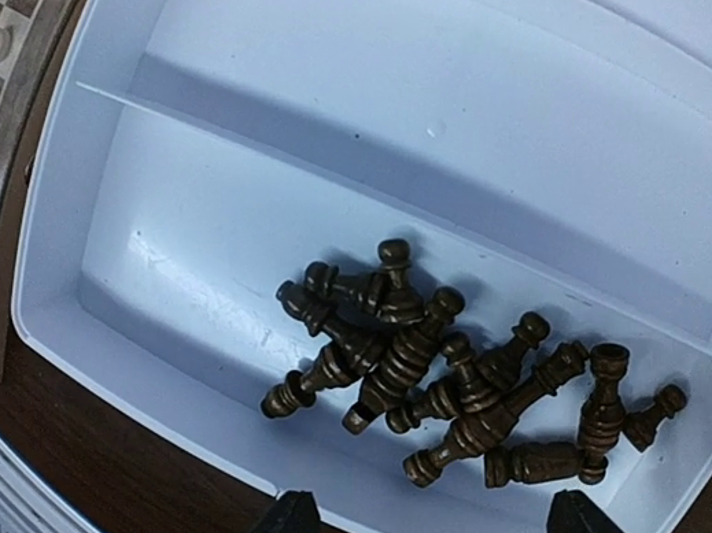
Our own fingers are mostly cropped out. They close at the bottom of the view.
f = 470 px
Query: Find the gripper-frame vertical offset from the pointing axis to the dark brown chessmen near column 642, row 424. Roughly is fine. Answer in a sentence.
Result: It's 3cm down in the gripper's frame.
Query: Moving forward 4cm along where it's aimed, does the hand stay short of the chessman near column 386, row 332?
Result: yes
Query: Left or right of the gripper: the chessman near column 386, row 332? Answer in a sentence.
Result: That's left.
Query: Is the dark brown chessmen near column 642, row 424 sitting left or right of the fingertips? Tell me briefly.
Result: The dark brown chessmen near column 642, row 424? right.
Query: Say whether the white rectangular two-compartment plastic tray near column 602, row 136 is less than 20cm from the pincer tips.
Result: yes
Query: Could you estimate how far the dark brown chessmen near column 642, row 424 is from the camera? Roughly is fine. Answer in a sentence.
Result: The dark brown chessmen near column 642, row 424 sits about 15cm away.
